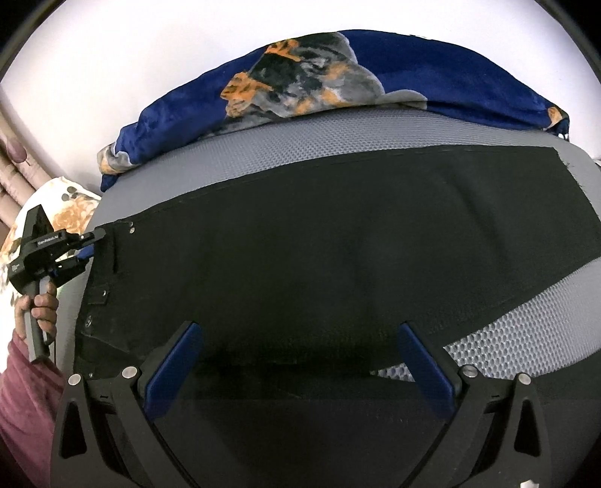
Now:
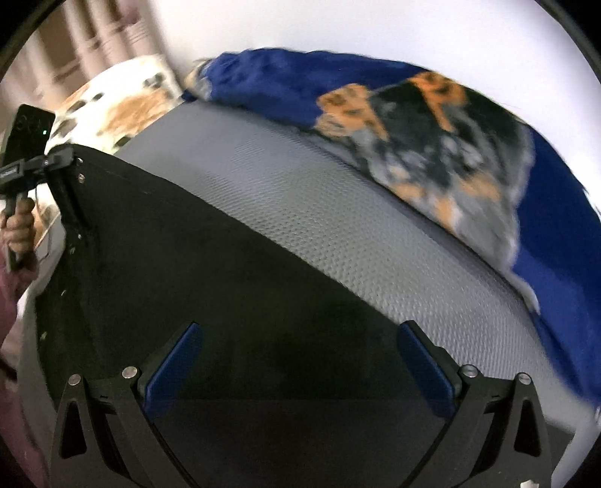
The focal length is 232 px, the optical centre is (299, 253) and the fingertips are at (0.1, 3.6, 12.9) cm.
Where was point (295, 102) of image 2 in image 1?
[205, 109]
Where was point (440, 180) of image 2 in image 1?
[314, 85]
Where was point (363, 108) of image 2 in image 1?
[249, 82]
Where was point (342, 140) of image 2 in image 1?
[248, 110]
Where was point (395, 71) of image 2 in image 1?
[254, 55]
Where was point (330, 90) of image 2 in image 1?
[224, 86]
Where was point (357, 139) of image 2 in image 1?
[256, 101]
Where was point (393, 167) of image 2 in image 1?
[286, 101]
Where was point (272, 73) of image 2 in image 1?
[178, 104]
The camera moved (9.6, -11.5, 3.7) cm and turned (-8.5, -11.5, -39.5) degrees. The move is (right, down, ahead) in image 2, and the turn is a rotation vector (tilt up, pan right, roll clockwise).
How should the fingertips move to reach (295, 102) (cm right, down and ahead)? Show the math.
Same point in image 1: (205, 109)
Lens distortion: too large to triangulate
Depth by eye: about 21.1 cm
Right of the camera: about -0.5 cm
Down from the camera: about -16.4 cm
Offset = (right, down, depth) - fingertips = (-0.5, -16.4, 21.1) - (0.1, 3.6, 12.9) = (-0.6, -20.0, 8.2) cm
Would closing now pinch that exact spot? no
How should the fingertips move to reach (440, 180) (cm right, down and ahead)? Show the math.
Same point in image 1: (314, 85)
Lens distortion: too large to triangulate
Depth by eye: about 15.4 cm
Right of the camera: about 11.3 cm
Down from the camera: about -5.9 cm
Offset = (right, down, depth) - fingertips = (11.3, -5.9, 15.4) - (0.1, 3.6, 12.9) = (11.2, -9.5, 2.5) cm
Would closing now pinch that exact spot? no
